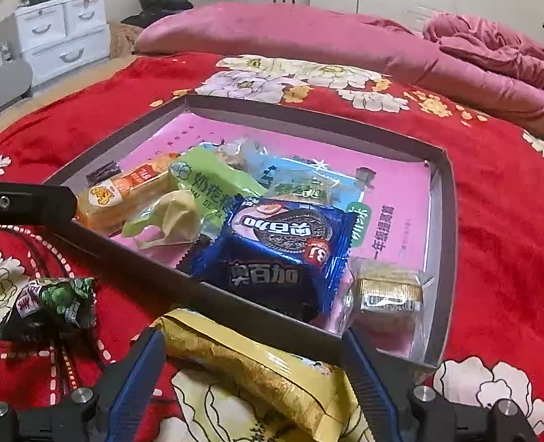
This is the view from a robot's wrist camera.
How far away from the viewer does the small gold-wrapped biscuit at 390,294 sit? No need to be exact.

About 14 cm

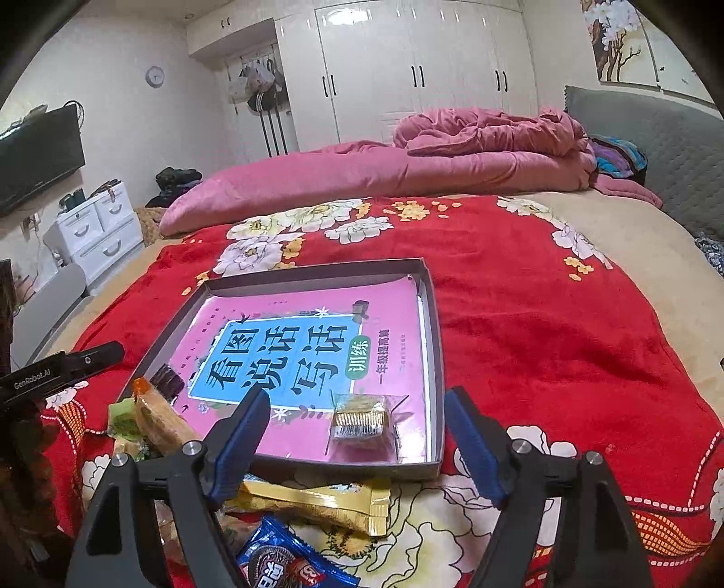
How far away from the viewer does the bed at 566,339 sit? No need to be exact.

About 20 cm

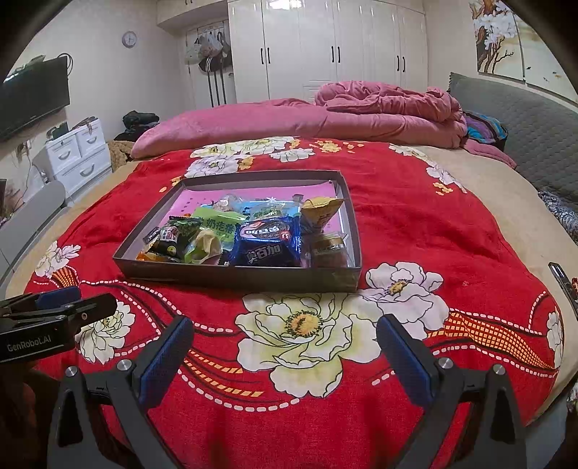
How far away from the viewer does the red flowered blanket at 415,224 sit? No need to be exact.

About 27 cm

